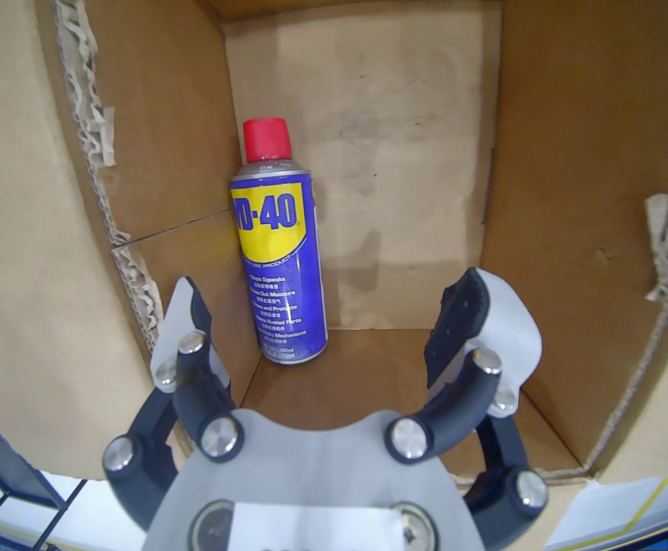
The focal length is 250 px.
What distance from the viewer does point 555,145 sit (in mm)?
139

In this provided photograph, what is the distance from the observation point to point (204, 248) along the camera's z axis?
0.508 feet

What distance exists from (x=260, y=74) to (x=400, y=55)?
11.3 cm

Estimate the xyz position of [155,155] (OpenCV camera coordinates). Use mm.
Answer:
(-81, -53, 116)

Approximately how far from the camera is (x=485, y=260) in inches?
8.96

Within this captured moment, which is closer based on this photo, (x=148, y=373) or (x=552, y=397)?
(x=148, y=373)

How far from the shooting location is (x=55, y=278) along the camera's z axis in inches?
3.63

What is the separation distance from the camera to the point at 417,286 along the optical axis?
25.1 cm

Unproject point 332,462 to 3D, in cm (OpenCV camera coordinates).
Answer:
(0.2, 4.2, 5.2)

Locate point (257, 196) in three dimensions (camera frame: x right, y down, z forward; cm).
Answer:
(-4.7, -4.7, 17.0)

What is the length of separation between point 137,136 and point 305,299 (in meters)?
0.143

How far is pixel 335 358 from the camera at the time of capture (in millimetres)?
234

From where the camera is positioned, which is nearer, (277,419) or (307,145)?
(277,419)

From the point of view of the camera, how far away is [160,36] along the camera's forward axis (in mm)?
117

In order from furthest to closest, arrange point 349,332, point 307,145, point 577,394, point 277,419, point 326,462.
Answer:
point 349,332 > point 307,145 > point 277,419 > point 577,394 > point 326,462

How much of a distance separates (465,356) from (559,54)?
0.603 feet

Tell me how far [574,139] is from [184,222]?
222 mm

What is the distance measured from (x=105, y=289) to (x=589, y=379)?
0.240 metres

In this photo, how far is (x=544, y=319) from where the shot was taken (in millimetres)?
156

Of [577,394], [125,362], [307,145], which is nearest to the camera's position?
[125,362]

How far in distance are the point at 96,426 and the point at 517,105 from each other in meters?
0.330

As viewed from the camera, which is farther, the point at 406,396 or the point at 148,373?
the point at 406,396

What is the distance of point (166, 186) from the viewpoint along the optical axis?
12.3 centimetres
